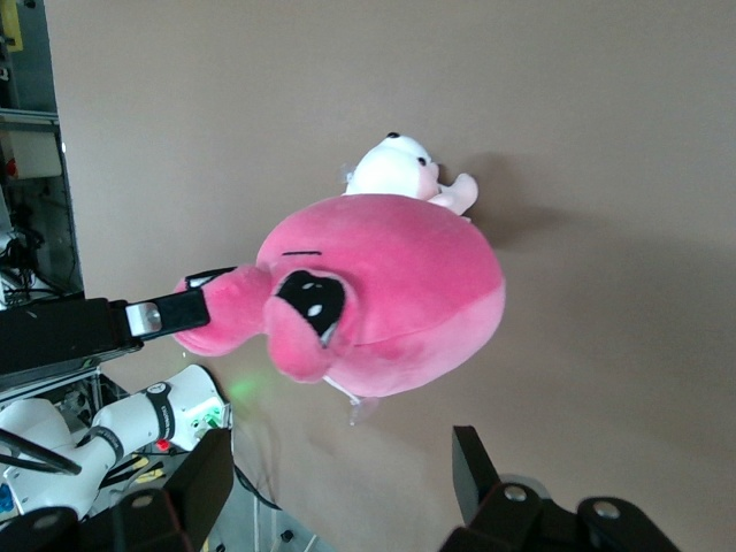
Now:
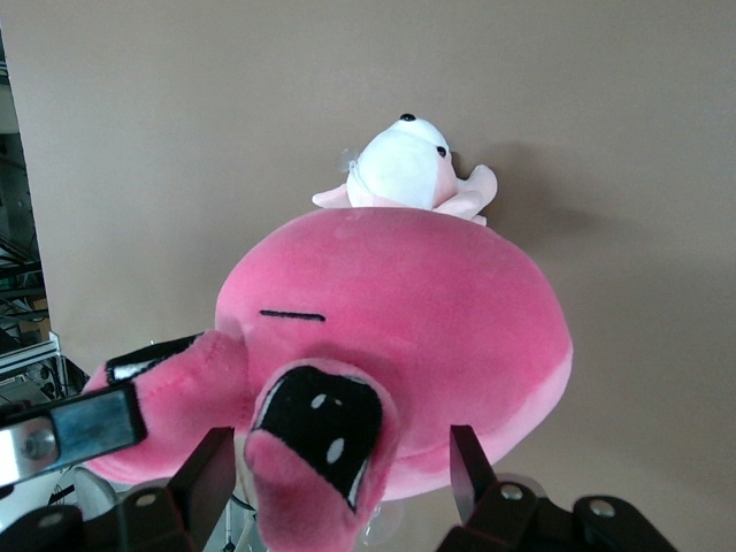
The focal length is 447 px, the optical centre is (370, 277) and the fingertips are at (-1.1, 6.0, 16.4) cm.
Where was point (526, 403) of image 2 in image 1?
[455, 316]
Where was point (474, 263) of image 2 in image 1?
[424, 224]
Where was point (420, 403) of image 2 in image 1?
[377, 304]
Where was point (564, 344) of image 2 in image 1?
[493, 283]
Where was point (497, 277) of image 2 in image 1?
[441, 234]
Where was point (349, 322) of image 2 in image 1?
[335, 254]
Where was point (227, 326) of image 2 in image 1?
[261, 265]
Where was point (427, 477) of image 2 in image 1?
[386, 364]
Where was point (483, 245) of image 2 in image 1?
[436, 216]
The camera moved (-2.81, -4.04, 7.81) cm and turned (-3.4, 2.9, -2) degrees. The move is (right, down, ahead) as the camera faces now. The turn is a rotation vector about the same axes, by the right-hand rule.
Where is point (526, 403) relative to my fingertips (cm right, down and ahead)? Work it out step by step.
In image 1: (455, 316)
Lens distortion: small
With the camera's turn undone = (455, 316) rotated by (3.4, -2.9, 2) degrees = (431, 292)
Shift in y = 292 - 403 = -111 px
Pixels from centre = 292 - 277 = 15 px
Depth = (focal length * move down - pixels from centre * move ahead) / shift = (447 * (-4.04) - 15 * 7.81) / (-111) = (-1805.88 - 117.15) / (-111) = -1923.03 / (-111) = 17.3 cm
Right of the camera = (x - centre x) * depth / focal length = (526 - 370) * 17.3 / 447 = 6.0 cm
Down from the camera = (y - centre y) * depth / focal length = (403 - 277) * 17.3 / 447 = 4.9 cm
Offset = (right, down, depth) - fingertips = (6.0, 4.9, 17.3) - (-1.1, 6.0, 16.4) = (7.1, -1.1, 0.9) cm
If I closed now, would that point be between the fingertips? no
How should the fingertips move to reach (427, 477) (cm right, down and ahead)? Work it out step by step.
In image 1: (386, 364)
Lens distortion: small
With the camera's turn undone = (386, 364) rotated by (3.4, -2.9, 2) degrees = (361, 337)
Shift in y = 337 - 477 = -140 px
Pixels from centre = 337 - 277 = 60 px
Depth = (focal length * move down - pixels from centre * move ahead) / shift = (447 * (-4.04) - 60 * 7.81) / (-140) = (-1805.88 - 468.6) / (-140) = -2274.48 / (-140) = 16.2 cm
Right of the camera = (x - centre x) * depth / focal length = (427 - 370) * 16.2 / 447 = 2.1 cm
Down from the camera = (y - centre y) * depth / focal length = (477 - 277) * 16.2 / 447 = 7.2 cm
Offset = (right, down, depth) - fingertips = (2.1, 7.2, 16.2) - (-1.1, 6.0, 16.4) = (3.2, 1.2, -0.2) cm
If I closed now, would that point be between the fingertips? maybe
